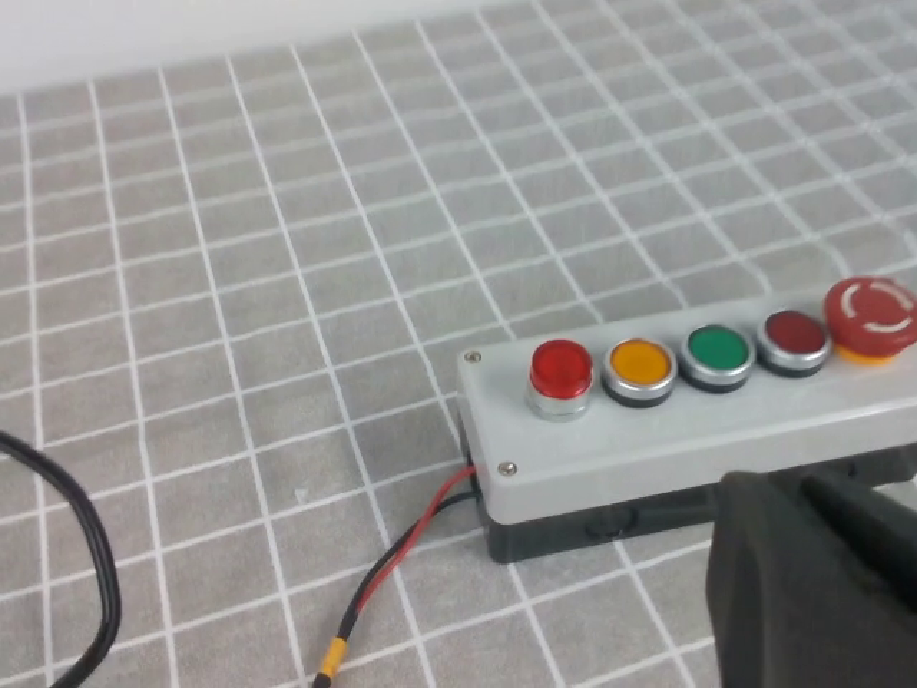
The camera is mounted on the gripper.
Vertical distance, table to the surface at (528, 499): 0.052 meters
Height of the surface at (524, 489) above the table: 0.059 meters
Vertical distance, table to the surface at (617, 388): 0.074 meters
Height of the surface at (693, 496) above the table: 0.026 meters
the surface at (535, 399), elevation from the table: 0.074 meters
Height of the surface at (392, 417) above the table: 0.000 meters
